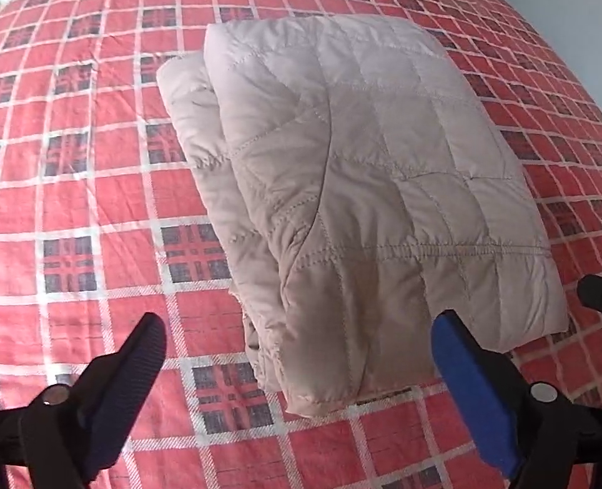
(1) Pixel 140,343 is less than 0.06 metres from camera, true? (Y/N)
Solution: N.
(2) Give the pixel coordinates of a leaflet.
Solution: The camera can't see the leaflet from here.
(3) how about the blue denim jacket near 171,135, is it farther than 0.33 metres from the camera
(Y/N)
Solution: The camera can't see the blue denim jacket from here.
(4) If I'm looking through this camera, how far away is the red plaid bedspread near 48,173? Tell me briefly.
Solution: 0.261 metres, roughly.
(5) How far off is pixel 343,80 from whoever took this picture? Tell me briefly.
Solution: About 0.238 metres from the camera.
